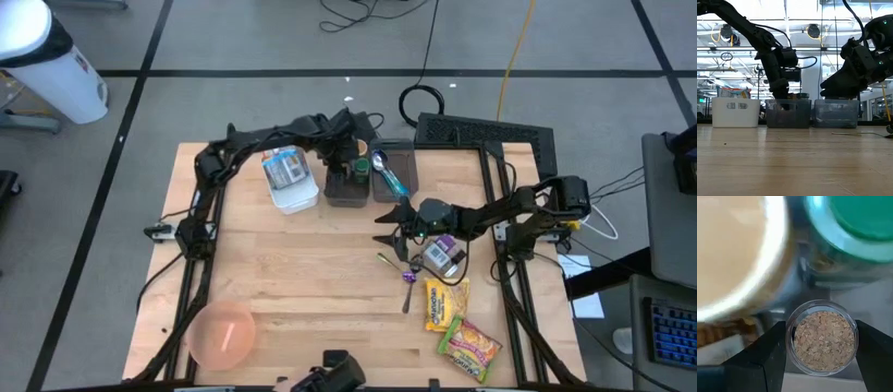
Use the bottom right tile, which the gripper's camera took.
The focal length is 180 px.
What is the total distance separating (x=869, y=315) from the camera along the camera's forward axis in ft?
0.51

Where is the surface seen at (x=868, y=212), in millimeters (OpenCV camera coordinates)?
(21, -23, 49)

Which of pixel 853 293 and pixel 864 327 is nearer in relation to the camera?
pixel 864 327

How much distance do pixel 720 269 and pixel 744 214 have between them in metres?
0.02

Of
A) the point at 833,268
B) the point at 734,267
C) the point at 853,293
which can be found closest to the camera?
the point at 734,267

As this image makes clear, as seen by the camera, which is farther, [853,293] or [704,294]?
[853,293]

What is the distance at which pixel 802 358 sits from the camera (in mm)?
83

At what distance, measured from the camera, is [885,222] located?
0.159ft

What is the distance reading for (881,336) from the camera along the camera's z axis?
0.08m

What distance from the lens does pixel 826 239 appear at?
0.164ft

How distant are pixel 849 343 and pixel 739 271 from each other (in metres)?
0.06

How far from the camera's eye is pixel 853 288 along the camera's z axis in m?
0.16

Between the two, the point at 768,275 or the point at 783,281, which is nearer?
the point at 768,275

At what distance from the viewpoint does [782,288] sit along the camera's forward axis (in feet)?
0.26

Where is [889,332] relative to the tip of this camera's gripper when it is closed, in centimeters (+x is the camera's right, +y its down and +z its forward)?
(7.1, 1.5, 4.6)

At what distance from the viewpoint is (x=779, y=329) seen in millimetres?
92

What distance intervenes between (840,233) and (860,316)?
0.12 meters

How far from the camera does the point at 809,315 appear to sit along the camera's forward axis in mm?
86

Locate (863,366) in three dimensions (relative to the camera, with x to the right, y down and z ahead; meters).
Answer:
(0.034, 0.036, 0.085)

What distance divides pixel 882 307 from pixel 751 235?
0.14 metres

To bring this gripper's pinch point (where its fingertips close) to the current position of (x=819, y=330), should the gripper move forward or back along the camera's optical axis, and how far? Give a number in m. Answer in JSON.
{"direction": "back", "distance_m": 0.025}

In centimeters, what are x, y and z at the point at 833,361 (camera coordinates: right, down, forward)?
(1.8, 3.2, 8.3)

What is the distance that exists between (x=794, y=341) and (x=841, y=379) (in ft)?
0.33

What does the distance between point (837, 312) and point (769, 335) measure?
0.03 metres

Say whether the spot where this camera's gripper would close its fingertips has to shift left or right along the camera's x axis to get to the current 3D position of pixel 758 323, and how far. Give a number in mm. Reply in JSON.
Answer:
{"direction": "left", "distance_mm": 47}

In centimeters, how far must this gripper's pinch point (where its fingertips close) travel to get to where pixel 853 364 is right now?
7.6

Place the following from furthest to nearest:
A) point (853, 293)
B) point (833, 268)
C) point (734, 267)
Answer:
1. point (853, 293)
2. point (833, 268)
3. point (734, 267)
